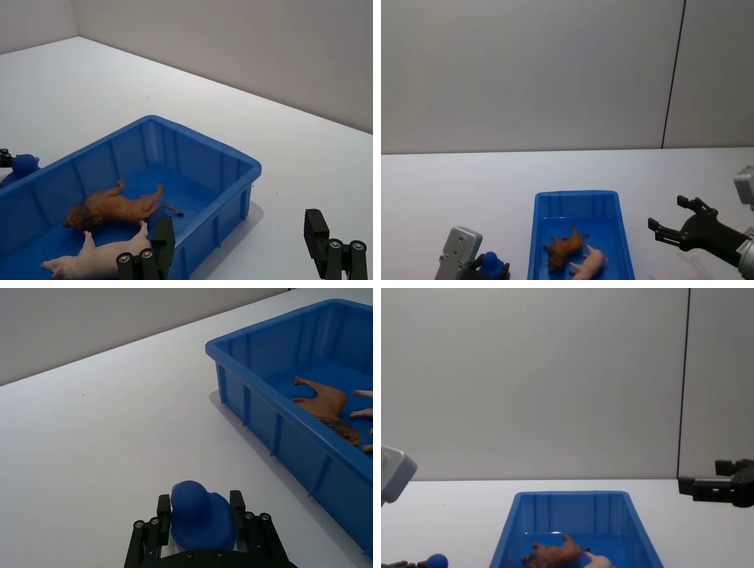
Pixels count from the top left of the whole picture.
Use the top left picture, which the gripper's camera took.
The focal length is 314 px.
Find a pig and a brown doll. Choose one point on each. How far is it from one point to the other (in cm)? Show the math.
Pig: pixel (95, 259), depth ≈ 27.9 cm
Brown doll: pixel (116, 207), depth ≈ 33.1 cm
Gap across the image ≈ 3.6 cm
Depth gap = 33.1 - 27.9 = 5.2 cm
Distance = sqrt(gap across the image^2 + depth gap^2) = sqrt(3.6^2 + 5.2^2) = 6.3 cm
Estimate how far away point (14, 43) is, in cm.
80.1
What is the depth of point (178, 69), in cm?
72.9
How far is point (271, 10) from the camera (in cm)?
53.6
